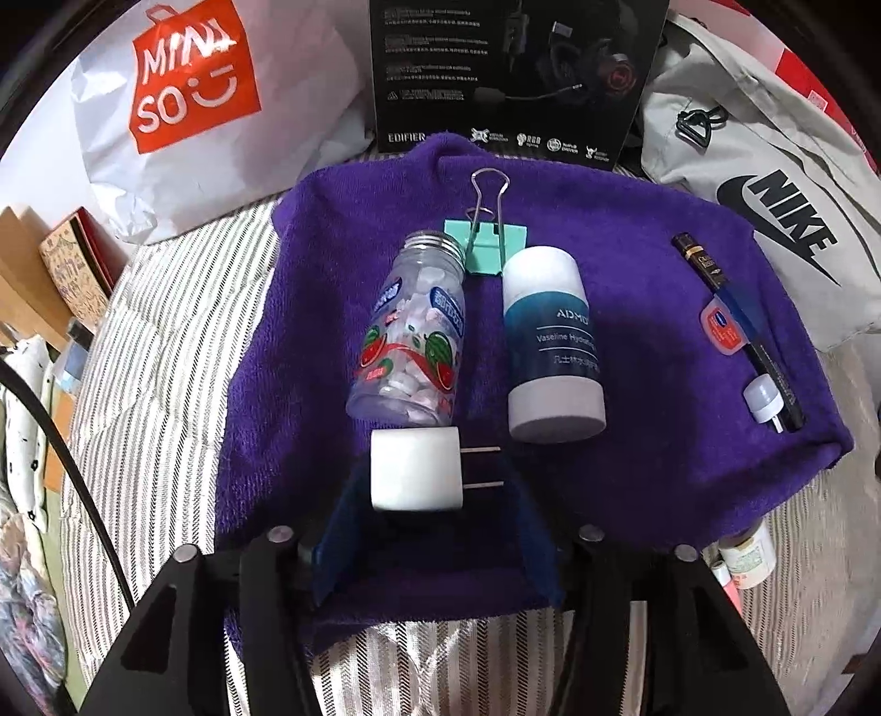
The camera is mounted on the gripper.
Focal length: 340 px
From the image, the width of the candy bottle at x=411, y=336 is estimated at 3.4 cm.
From the image, the width of the charger at x=414, y=477 is estimated at 2.8 cm.
The direct distance between the binder clip at x=485, y=243 and the white tube at x=551, y=342 works out to 7.3 cm.
Between the charger at x=414, y=477 and the bed at x=166, y=386, the greater distance from the camera belongs to the bed.
The estimated depth of the purple towel at x=661, y=441 from the camera is 13.0 cm.
The segment joining the charger at x=414, y=477 and the bed at x=166, y=386 has a length of 15.1 cm.
